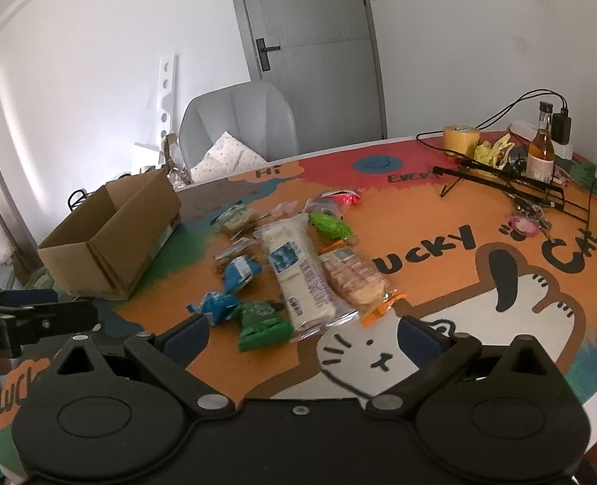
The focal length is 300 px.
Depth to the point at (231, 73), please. roughly 169.4cm
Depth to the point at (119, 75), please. roughly 155.1cm
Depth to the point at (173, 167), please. roughly 175.2cm
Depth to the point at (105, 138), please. roughly 177.9cm
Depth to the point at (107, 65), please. roughly 148.9cm
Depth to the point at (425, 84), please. roughly 124.2cm
